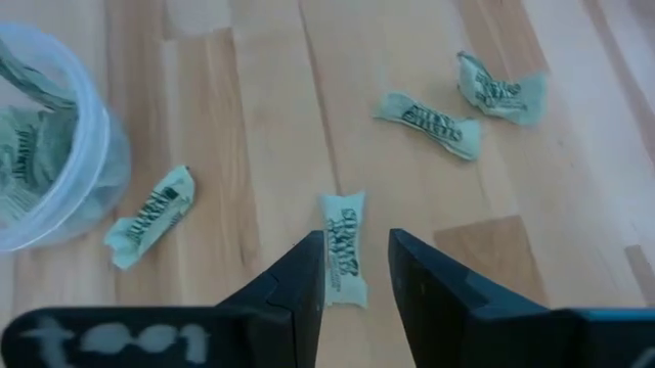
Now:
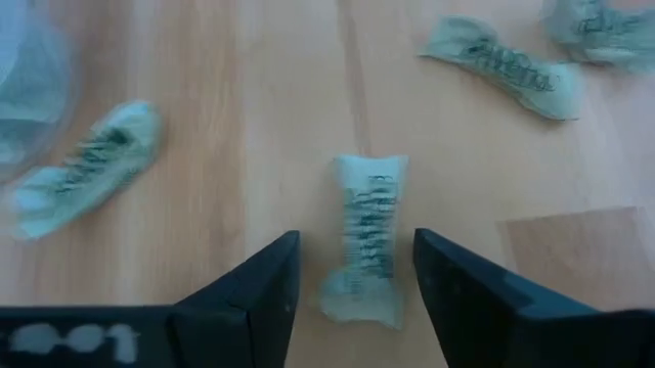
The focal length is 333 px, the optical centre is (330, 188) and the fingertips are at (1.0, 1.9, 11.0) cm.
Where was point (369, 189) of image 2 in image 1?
[341, 218]
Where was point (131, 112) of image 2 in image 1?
[176, 174]
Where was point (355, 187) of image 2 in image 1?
[332, 217]
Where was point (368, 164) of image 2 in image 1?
[340, 200]
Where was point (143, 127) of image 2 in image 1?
[186, 185]
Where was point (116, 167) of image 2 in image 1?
[170, 214]
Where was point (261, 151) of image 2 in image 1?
[267, 196]
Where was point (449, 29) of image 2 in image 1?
[393, 99]
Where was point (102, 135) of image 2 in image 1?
[160, 193]
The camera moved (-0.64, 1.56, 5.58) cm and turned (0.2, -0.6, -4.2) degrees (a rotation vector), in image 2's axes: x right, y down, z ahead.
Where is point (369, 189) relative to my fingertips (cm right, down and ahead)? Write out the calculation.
In image 1: (341, 218)
Lens distortion: small
Corrected for the turn = (341, 218) rotated by (-0.2, 0.6, 4.2) degrees = (342, 220)
Parallax in y = 220 − 189 = 31 px
Pixels from centre = 220 − 188 = 32 px
Depth = (focal length × move down − pixels from centre × move ahead) / parallax = (333 × 1.56 − 32 × 5.58) / 31 = (519.48 − 178.56) / 31 = 340.92 / 31 = 11.0 cm
Right of the camera = (x − centre x) × depth / focal length = (369 − 330) × 11.0 / 333 = 1.3 cm
Down from the camera = (y − centre y) × depth / focal length = (189 − 188) × 11.0 / 333 = 0.0 cm
Offset = (right, down, depth) − fingertips = (1.3, 0.0, 11.0) − (1.0, 1.9, 11.0) = (0.3, -1.9, 0.0) cm
Is that point where the fingertips would close? maybe
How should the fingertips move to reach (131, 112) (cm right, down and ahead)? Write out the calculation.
In image 1: (176, 174)
Lens distortion: small
Corrected for the turn = (176, 174) rotated by (-0.2, 0.6, 4.2) degrees = (182, 164)
Parallax in y = 164 − 112 = 52 px
Pixels from centre = 164 − 188 = -24 px
Depth = (focal length × move down − pixels from centre × move ahead) / parallax = (333 × 1.56 − (-24) × 5.58) / 52 = (519.48 − (-133.92)) / 52 = 653.4 / 52 = 12.6 cm
Right of the camera = (x − centre x) × depth / focal length = (131 − 330) × 12.6 / 333 = -7.5 cm
Down from the camera = (y − centre y) × depth / focal length = (112 − 188) × 12.6 / 333 = -2.9 cm
Offset = (right, down, depth) − fingertips = (-7.5, -2.9, 12.6) − (1.0, 1.9, 11.0) = (-8.5, -4.8, 1.6) cm
Is that point where the fingertips would close? no
